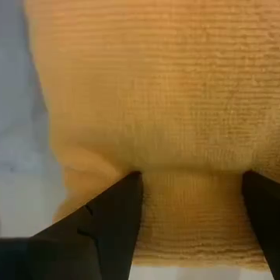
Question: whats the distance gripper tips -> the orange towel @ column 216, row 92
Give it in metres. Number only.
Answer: 0.039

